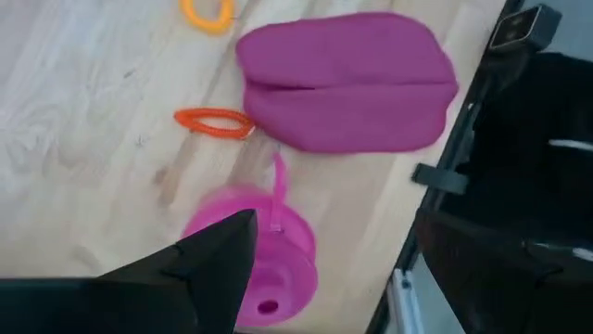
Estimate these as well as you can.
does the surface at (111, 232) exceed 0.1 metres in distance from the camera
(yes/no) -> Yes.
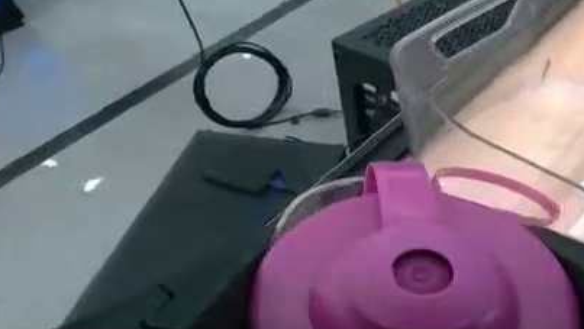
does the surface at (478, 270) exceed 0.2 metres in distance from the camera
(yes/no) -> No.
